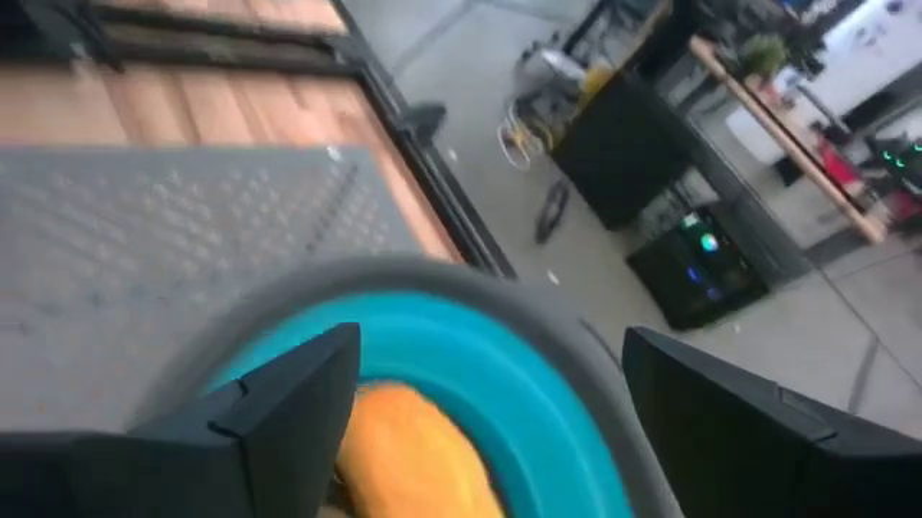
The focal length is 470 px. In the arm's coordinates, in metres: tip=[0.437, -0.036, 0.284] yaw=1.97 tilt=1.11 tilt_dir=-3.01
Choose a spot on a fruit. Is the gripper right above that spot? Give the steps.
Fruit: pixel (411, 449)
Going straight down, the gripper lands at: (364, 452)
Error right in the image ≈ 0.019 m
Error up in the image ≈ 0.003 m
Image right, in the arm's axes = (cos(yaw), sin(yaw)) = (cos(1.97), sin(1.97)) = (-0.389, 0.921)
Image up, in the arm's axes = (-sin(yaw), cos(yaw)) = (-0.921, -0.389)
Move = error right × image right + error up × image up = 0.019 × (-0.389, 0.921) + 0.003 × (-0.921, -0.389) = (-0.010, 0.016) m
New position = tip + move = (0.437, -0.036) + (-0.010, 0.016) = (0.427, -0.020) m
Length of the move = √((-0.010)² + 0.016²) = 0.019 m
Lined up (within 0.02 m)? 0.019 < 0.02, so yes
